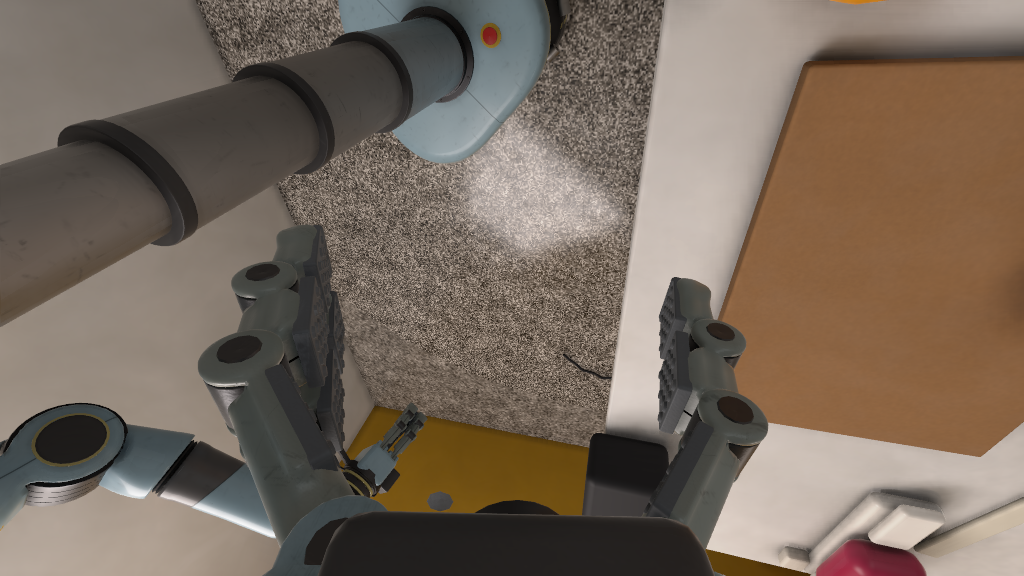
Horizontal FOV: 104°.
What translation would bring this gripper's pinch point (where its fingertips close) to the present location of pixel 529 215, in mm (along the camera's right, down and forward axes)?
(66, -259, 1288)

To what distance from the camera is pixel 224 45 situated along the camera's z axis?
133.1 centimetres

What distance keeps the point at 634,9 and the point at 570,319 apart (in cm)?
107.5

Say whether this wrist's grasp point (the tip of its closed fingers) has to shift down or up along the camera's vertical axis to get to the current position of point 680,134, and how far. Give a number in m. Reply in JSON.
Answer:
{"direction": "up", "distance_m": 0.181}

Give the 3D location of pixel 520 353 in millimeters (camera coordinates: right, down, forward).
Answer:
(40, 309, 1896)

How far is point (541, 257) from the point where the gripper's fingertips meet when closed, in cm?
139.5

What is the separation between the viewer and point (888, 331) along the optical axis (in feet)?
1.744

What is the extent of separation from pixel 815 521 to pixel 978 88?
0.887 m

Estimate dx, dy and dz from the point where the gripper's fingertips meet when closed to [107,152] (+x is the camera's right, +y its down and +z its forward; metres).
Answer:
(-0.343, -0.117, 0.198)

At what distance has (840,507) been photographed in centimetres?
82.1

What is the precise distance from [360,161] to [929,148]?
4.867 feet

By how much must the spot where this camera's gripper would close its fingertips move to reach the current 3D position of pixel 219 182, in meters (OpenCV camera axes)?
(-0.296, -0.108, 0.264)

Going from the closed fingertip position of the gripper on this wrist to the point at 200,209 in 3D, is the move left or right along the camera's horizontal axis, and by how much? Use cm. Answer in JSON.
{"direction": "left", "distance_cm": 30.7}

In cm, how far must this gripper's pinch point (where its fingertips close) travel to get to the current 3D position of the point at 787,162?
44.6

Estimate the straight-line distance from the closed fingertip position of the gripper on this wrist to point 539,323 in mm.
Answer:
1612

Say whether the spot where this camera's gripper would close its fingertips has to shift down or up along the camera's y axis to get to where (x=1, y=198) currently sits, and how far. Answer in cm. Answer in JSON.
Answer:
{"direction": "up", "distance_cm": 6.4}

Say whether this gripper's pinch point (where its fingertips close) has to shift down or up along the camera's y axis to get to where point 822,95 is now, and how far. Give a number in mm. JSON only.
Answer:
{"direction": "up", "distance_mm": 191}

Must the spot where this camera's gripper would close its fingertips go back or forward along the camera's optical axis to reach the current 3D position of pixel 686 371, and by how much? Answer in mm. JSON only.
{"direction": "back", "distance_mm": 42}

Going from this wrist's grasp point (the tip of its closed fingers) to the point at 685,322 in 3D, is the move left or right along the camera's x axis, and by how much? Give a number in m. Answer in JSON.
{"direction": "right", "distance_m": 0.057}

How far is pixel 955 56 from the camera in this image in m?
0.374
